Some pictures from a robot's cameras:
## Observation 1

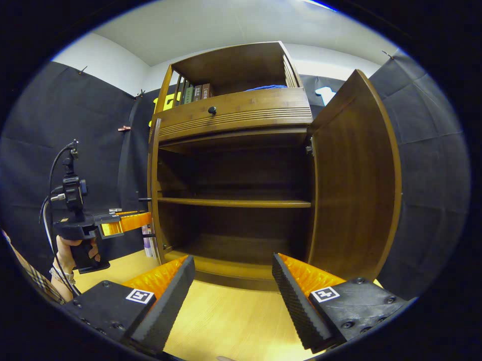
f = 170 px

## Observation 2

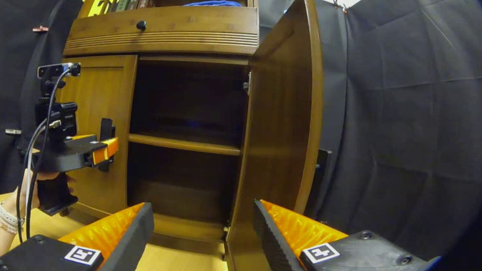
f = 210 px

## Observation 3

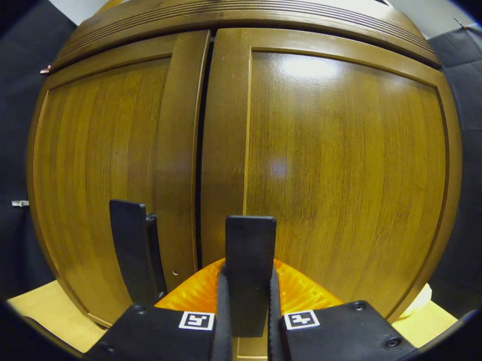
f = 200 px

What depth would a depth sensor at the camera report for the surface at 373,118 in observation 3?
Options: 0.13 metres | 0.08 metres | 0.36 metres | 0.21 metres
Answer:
0.13 metres
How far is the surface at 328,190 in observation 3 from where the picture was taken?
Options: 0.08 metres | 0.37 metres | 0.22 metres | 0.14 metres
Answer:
0.14 metres
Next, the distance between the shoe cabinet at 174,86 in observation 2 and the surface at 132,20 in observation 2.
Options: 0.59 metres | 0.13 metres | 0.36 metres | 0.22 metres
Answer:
0.36 metres
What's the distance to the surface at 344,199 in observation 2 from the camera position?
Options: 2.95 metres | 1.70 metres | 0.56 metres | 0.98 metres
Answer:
0.98 metres
